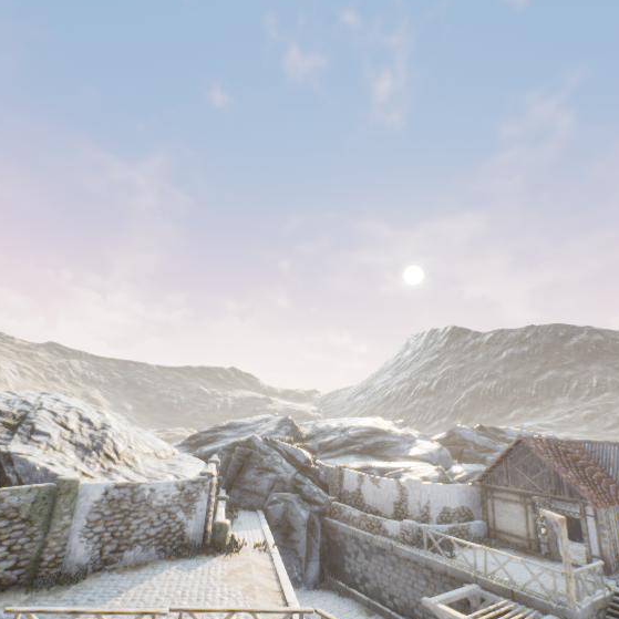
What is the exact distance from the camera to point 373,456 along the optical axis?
3314 cm

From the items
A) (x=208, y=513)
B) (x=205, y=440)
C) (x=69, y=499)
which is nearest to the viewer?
(x=69, y=499)

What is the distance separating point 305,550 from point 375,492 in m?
5.54

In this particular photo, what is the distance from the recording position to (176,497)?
14.7 metres

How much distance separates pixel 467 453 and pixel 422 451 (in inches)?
289

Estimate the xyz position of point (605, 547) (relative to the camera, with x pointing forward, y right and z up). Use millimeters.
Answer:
(16551, 13747, -11230)

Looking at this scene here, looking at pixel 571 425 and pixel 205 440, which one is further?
pixel 571 425

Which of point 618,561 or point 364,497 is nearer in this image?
point 618,561

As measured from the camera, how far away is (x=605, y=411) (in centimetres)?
7731

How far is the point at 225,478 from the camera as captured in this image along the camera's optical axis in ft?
82.4

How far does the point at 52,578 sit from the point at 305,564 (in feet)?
46.1

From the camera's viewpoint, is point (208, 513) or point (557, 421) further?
point (557, 421)

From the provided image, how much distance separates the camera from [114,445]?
807 inches

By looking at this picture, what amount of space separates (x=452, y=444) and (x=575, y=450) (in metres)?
19.0

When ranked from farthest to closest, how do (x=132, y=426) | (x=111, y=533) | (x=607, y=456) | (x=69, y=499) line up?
(x=132, y=426), (x=607, y=456), (x=111, y=533), (x=69, y=499)

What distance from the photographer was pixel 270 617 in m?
10.1

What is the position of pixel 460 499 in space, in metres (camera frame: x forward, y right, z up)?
(20.82, 8.87, -11.44)

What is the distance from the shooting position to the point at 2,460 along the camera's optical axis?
13205mm

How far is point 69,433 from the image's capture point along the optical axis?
63.7 ft

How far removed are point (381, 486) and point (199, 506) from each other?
36.8ft

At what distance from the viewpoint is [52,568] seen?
11094 millimetres

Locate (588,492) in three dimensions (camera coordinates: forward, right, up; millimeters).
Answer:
(17316, 13485, -8993)

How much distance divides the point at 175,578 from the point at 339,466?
1399 cm
